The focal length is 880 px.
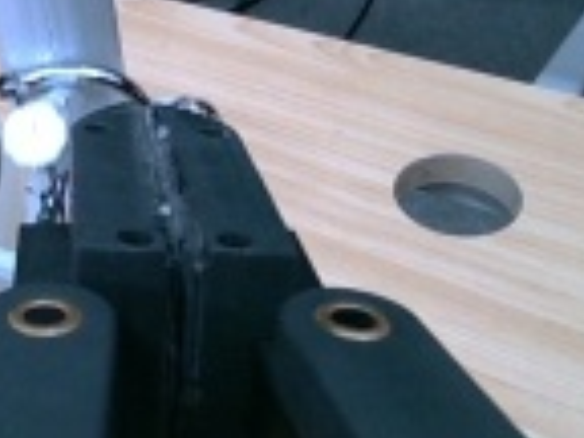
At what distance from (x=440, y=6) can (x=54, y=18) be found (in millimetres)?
1558

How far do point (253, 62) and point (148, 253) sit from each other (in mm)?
390

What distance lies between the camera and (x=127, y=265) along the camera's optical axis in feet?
0.270

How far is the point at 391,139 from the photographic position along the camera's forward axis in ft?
1.377

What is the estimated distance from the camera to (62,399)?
63 millimetres

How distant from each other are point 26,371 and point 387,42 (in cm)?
154.2

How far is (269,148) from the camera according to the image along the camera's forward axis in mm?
417

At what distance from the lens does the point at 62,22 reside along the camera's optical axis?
0.513 feet

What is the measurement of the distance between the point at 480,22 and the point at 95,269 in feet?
5.242

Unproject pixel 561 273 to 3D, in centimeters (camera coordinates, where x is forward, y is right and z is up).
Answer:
(36.6, 9.7, -1.9)

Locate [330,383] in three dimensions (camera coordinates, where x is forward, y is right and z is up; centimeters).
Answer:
(7.1, 0.2, -1.2)

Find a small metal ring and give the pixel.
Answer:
[75,83]

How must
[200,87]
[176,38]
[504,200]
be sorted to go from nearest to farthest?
[504,200]
[200,87]
[176,38]

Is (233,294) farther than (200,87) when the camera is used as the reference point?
No

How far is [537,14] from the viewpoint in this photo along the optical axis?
5.301ft

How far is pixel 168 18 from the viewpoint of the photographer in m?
0.496

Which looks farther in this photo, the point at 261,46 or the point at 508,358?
the point at 261,46

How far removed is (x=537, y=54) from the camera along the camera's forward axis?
5.035ft
